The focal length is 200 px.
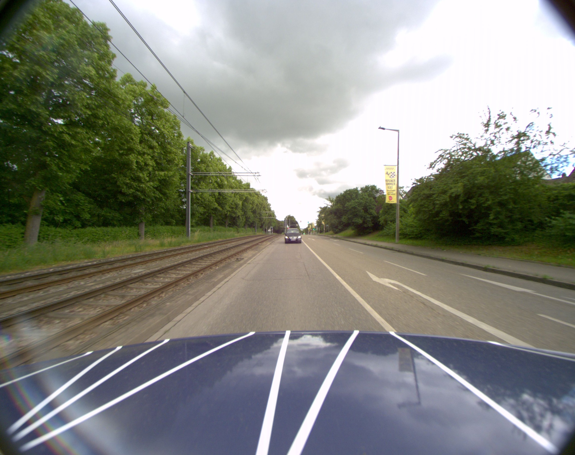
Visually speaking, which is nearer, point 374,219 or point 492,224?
point 492,224

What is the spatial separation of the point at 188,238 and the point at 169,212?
16.8 ft

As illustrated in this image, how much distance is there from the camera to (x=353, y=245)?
20401mm

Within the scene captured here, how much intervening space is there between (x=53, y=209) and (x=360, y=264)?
16832 millimetres

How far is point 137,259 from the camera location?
36.7 feet

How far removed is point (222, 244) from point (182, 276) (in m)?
13.1

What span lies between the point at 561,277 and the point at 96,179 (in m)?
26.0

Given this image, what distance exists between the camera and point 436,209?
11897 mm

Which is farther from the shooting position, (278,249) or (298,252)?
(278,249)

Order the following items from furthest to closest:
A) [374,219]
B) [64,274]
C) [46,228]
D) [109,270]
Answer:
[374,219], [46,228], [109,270], [64,274]

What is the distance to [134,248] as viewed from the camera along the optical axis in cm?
1415

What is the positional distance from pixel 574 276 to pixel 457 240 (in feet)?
25.6

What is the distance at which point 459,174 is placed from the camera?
11.2m

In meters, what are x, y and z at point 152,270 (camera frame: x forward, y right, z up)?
(8.58, -5.78, -1.73)

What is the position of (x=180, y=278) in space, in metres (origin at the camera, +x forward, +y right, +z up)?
(7.63, -4.07, -1.84)

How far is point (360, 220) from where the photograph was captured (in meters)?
29.1

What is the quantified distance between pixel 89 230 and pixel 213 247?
839 cm

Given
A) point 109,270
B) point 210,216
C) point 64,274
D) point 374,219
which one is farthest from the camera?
point 210,216

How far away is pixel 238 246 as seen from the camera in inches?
741

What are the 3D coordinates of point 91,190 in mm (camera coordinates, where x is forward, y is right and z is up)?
(15160, -14801, 2918)

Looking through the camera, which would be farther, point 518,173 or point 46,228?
point 46,228

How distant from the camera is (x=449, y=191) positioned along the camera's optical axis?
1094cm

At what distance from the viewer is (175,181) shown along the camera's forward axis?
19176mm
